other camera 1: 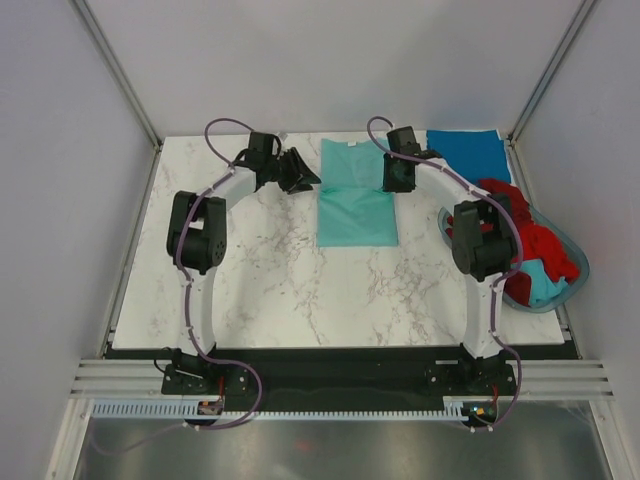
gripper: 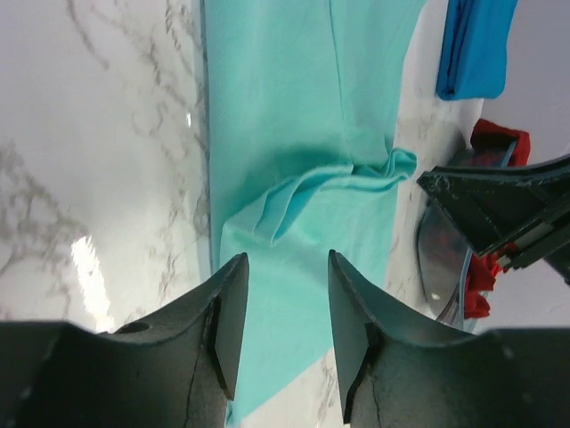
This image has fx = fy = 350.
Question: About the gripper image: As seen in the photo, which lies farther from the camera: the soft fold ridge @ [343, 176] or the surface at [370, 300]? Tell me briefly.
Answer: It would be the soft fold ridge @ [343, 176].

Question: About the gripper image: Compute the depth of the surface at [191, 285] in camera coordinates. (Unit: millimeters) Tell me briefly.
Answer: Looks like 202mm.

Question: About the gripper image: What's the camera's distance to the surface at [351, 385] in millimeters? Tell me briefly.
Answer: 95mm.

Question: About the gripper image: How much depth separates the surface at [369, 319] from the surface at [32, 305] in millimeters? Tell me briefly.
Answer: The surface at [32, 305] is 59mm farther back.

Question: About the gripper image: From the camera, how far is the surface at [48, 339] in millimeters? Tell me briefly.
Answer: About 33mm from the camera.

